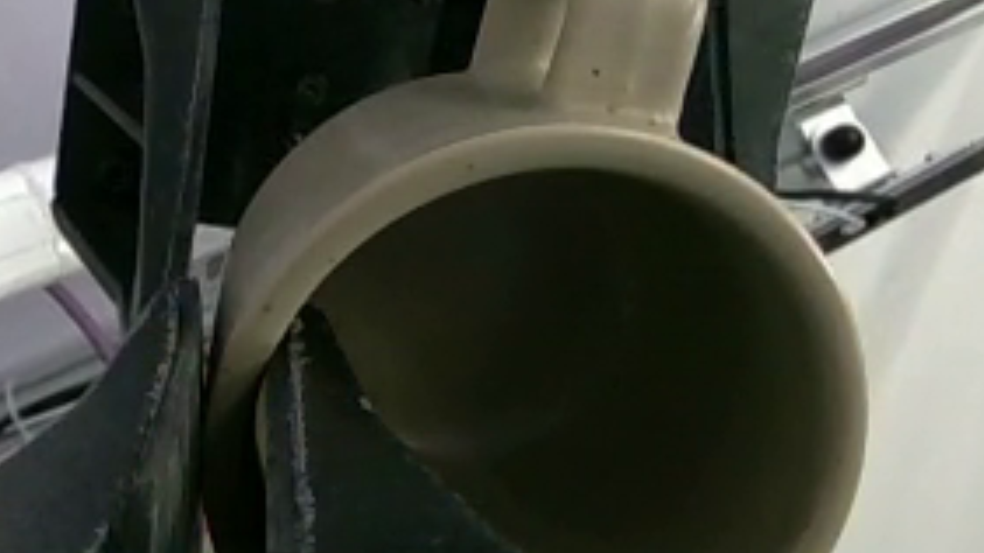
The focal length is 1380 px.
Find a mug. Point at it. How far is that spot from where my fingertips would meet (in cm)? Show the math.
Where the fingertips would meet: pixel (245, 323), depth ≈ 14.9 cm
Mug: pixel (597, 327), depth ≈ 17.2 cm
Forward = object depth - fingertip depth = 17.2 - 14.9 = 2.3 cm
Right of the fingertips ≈ 4.3 cm
Down from the fingertips ≈ 0.3 cm
Distance = √(forward² + right² + down²) = √(2.3² + 4.3² + 0.3²) = 4.9 cm
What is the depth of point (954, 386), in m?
0.994
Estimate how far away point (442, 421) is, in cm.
17.7
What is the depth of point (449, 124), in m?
0.132
